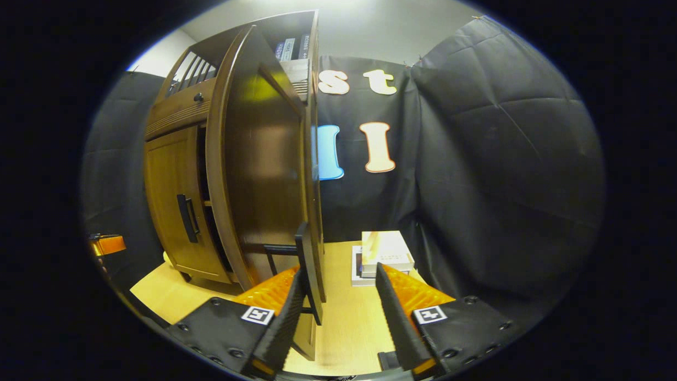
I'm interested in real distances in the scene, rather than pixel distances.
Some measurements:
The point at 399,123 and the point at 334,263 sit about 36 in from each other.
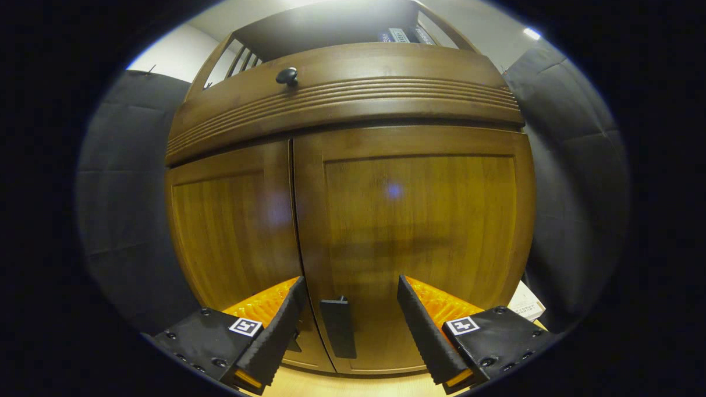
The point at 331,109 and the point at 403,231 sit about 6 in from each other.
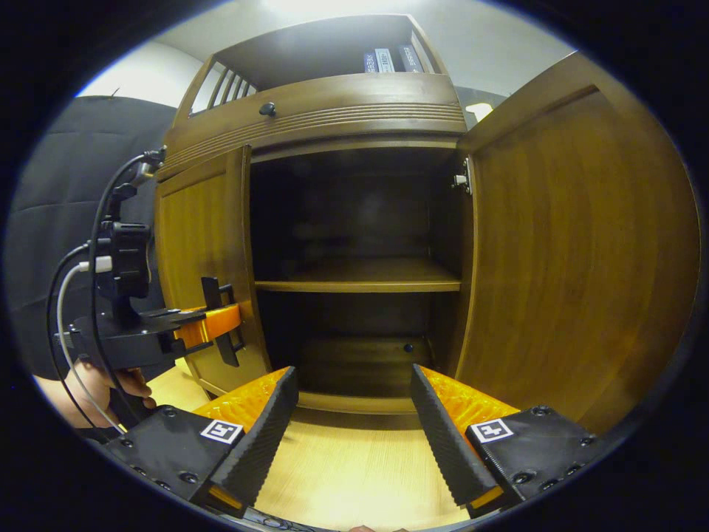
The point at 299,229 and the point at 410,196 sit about 12 in from each other.
